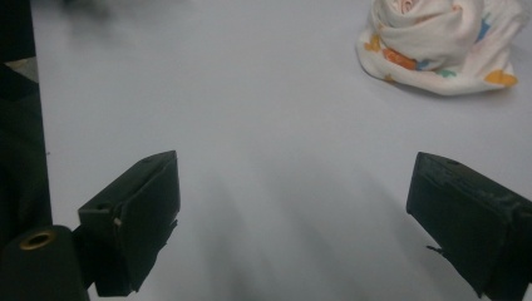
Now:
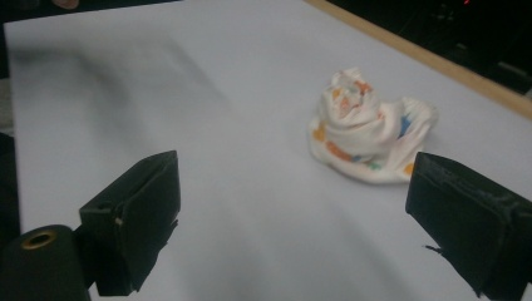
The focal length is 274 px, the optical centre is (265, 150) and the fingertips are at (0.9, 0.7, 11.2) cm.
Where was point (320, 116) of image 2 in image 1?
[373, 25]
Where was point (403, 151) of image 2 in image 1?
[484, 56]
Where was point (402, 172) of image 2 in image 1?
[484, 80]
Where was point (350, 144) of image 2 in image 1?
[416, 44]
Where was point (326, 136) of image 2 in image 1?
[383, 42]
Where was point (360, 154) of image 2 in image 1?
[429, 58]
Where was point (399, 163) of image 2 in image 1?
[480, 70]
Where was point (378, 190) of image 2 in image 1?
[452, 102]
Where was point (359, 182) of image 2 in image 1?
[427, 95]
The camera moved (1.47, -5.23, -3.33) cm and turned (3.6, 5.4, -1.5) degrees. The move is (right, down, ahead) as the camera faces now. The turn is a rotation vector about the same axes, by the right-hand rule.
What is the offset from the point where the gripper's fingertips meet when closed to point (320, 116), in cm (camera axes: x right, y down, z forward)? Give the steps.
Same point in image 1: (373, 25)
Lens distortion: small
With the camera's turn undone = (373, 25) rotated by (-3.6, -5.4, 1.5) degrees = (345, 51)
Parallax in y = 51 - 116 = -65 px
Pixels from centre = 51 - 150 = -99 px
Depth = (focal length * move down - pixels from centre * move ahead) / parallax = (274 * (-5.23) - (-99) * (-3.33)) / (-65) = (-1433.02 - 329.67) / (-65) = -1762.69 / (-65) = 27.1 cm
Right of the camera = (x - centre x) * depth / focal length = (320 - 265) * 27.1 / 274 = 5.4 cm
Down from the camera = (y - centre y) * depth / focal length = (116 - 150) * 27.1 / 274 = -3.4 cm
From the fingertips = (right, down, depth) - fingertips = (5.4, -3.4, 27.1) - (0.9, 0.7, 11.2) = (4.5, -4.1, 15.9) cm
Would closing now pinch that exact spot? no
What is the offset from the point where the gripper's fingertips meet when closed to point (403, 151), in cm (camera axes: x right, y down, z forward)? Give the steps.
Same point in image 1: (484, 56)
Lens distortion: small
With the camera's turn undone = (484, 56) rotated by (-3.6, -5.4, 1.5) degrees = (443, 85)
Parallax in y = 85 - 151 = -66 px
Pixels from centre = 85 - 150 = -65 px
Depth = (focal length * move down - pixels from centre * move ahead) / parallax = (274 * (-5.23) - (-65) * (-3.33)) / (-66) = (-1433.02 - 216.45) / (-66) = -1649.47 / (-66) = 25.0 cm
Right of the camera = (x - centre x) * depth / focal length = (403 - 265) * 25.0 / 274 = 12.6 cm
Down from the camera = (y - centre y) * depth / focal length = (151 - 150) * 25.0 / 274 = 0.1 cm
From the fingertips = (right, down, depth) - fingertips = (12.6, 0.1, 25.0) - (0.9, 0.7, 11.2) = (11.7, -0.6, 13.8) cm
Would closing now pinch that exact spot? no
